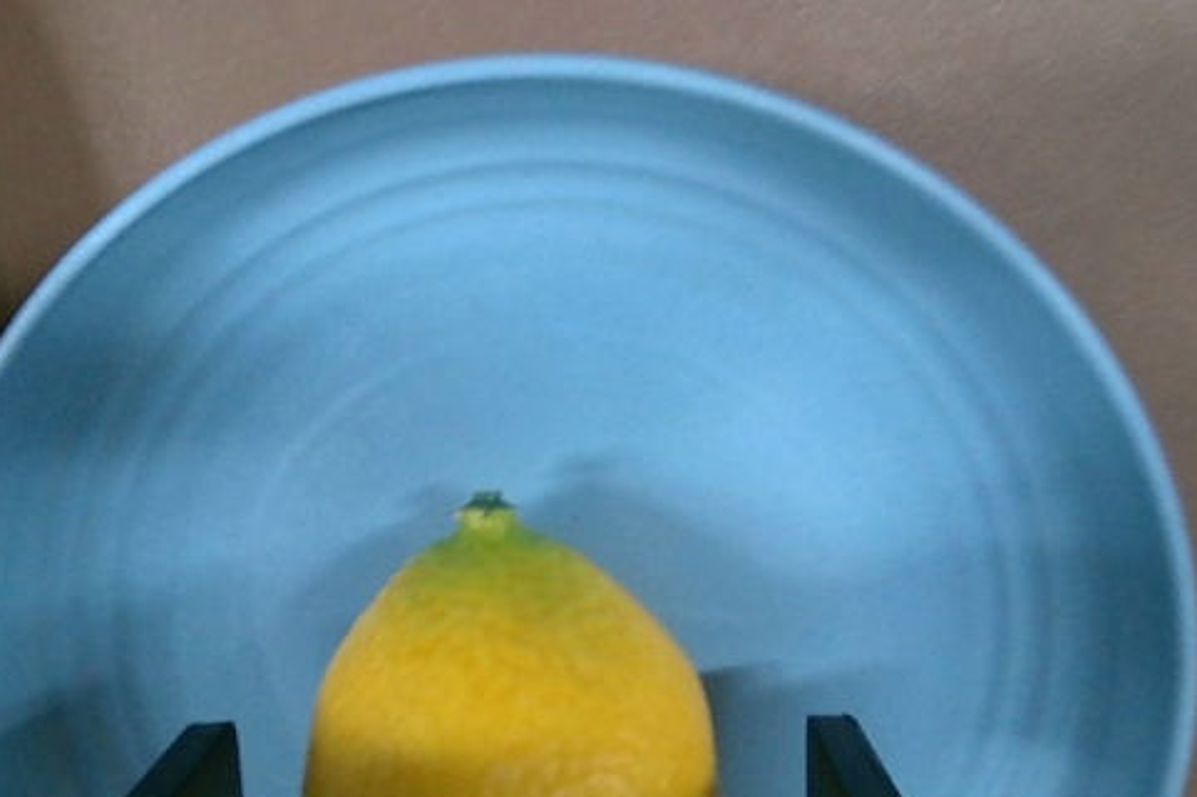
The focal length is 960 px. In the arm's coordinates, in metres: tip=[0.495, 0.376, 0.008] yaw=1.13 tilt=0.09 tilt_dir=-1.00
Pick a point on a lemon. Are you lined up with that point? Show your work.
Lemon: pixel (510, 788)
Where the gripper would land: (533, 691)
Offset right in the image ≈ 0.004 m
Offset up in the image ≈ 0.020 m, after correcting for the viewing angle (in raw pixels, the point is below the landing spot)
Image right, in the arm's axes = (cos(yaw), sin(yaw)) = (cos(1.13), sin(1.13)) = (0.427, 0.904)
Image up, in the arm's axes = (-sin(yaw), cos(yaw)) = (-0.904, 0.427)
Move = offset right × image right + offset up × image up = 0.004 × (0.427, 0.904) + 0.020 × (-0.904, 0.427) = (-0.016, 0.012) m
New position = tip + move = (0.495, 0.376) + (-0.016, 0.012) = (0.479, 0.388) m
Length of the move = √((-0.016)² + 0.012²) = 0.02000 m
Lined up (within 0.02 m)? 0.02000 ≥ 0.02, so no
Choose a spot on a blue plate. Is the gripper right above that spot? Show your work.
Blue plate: pixel (646, 301)
Where the gripper would land: (533, 691)
Offset right in the image ≈ 0.021 m
Offset up in the image ≈ 0.073 m
Image right, in the arm's axes = (cos(yaw), sin(yaw)) = (cos(1.13), sin(1.13)) = (0.427, 0.904)
Image up, in the arm's axes = (-sin(yaw), cos(yaw)) = (-0.904, 0.427)
Move = offset right × image right + offset up × image up = 0.021 × (0.427, 0.904) + 0.073 × (-0.904, 0.427) = (-0.057, 0.050) m
New position = tip + move = (0.495, 0.376) + (-0.057, 0.050) = (0.438, 0.426) m
Length of the move = √((-0.057)² + 0.050²) = 0.076 m
Lined up (within 0.02 m)? 0.076 ≥ 0.02, so no
